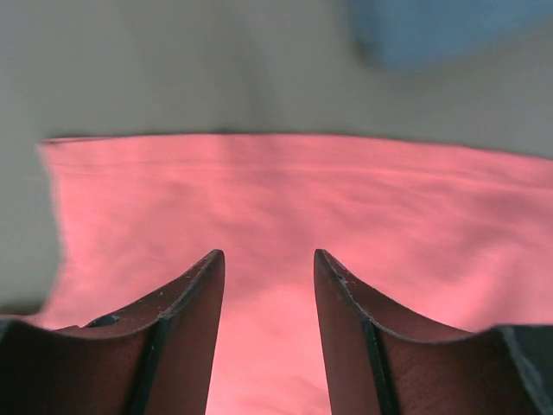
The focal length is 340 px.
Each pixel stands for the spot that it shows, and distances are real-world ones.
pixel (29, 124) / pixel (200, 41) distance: 136mm.
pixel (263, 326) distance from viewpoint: 246mm.
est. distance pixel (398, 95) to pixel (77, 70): 203mm.
